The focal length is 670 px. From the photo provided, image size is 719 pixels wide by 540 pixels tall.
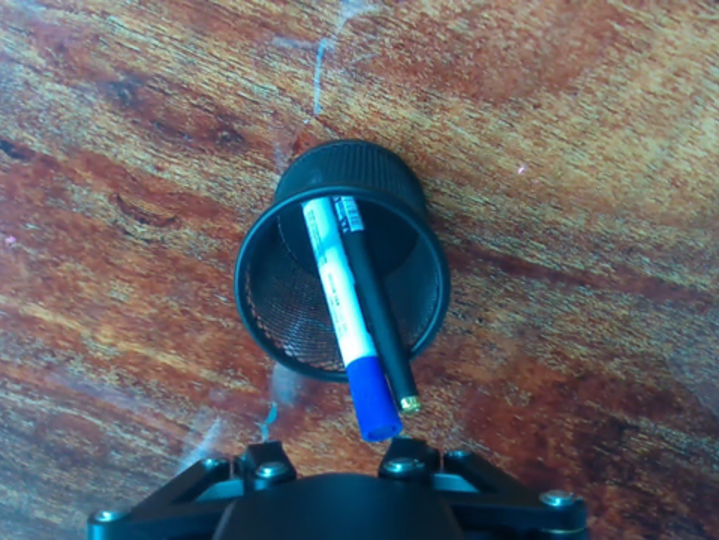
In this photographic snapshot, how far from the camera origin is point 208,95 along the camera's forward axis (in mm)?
345

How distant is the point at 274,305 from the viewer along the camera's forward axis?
31.5cm

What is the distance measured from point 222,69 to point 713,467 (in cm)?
37.3

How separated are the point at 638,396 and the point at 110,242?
1.048 feet

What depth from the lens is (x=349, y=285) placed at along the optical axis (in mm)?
302

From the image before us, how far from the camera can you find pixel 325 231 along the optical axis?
0.316m

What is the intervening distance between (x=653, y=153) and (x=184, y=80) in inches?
9.51

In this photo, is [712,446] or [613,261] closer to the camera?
[613,261]

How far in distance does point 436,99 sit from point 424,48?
25 mm

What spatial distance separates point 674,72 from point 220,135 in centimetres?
22.8

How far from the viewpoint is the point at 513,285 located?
38.0 centimetres

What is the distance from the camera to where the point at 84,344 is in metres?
0.403

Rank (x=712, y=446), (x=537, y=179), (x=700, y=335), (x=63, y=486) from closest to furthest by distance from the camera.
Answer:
(x=537, y=179), (x=700, y=335), (x=712, y=446), (x=63, y=486)

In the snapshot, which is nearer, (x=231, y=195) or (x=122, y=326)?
(x=231, y=195)

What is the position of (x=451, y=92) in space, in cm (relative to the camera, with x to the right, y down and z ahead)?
(4.6, -8.9, 34.0)

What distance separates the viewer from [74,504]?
45.2 centimetres

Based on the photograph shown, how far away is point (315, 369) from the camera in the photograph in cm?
29.8

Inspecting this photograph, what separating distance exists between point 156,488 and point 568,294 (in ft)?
0.943

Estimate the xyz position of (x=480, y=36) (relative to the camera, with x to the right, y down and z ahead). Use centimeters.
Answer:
(5.9, -11.3, 32.9)

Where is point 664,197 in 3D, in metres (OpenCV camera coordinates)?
(0.159, -0.038, 0.358)

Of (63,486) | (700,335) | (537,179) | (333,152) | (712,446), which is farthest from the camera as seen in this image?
(63,486)

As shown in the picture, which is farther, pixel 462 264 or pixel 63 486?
pixel 63 486

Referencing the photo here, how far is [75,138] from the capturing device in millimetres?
355
